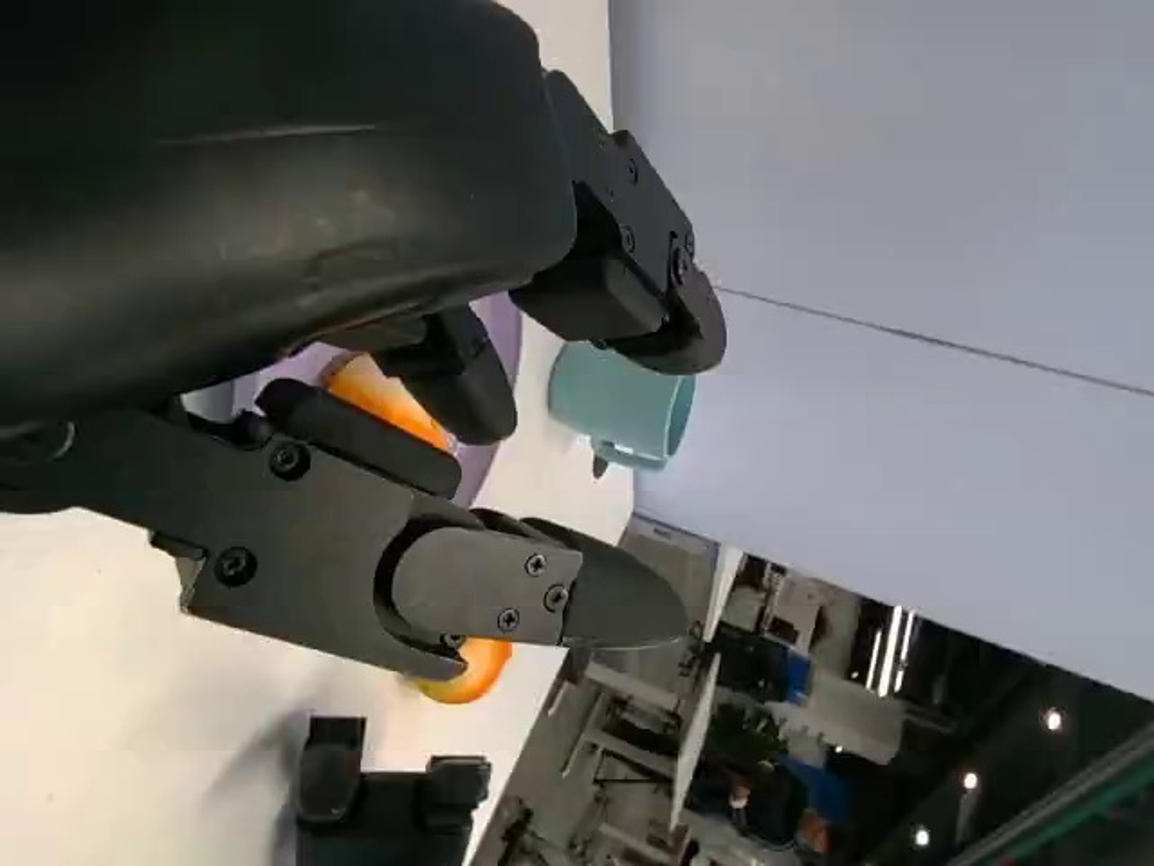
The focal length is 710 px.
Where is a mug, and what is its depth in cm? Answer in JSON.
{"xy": [622, 406], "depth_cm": 52.2}
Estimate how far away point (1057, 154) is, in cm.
42.7
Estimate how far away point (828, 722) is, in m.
4.984
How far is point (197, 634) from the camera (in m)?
0.272
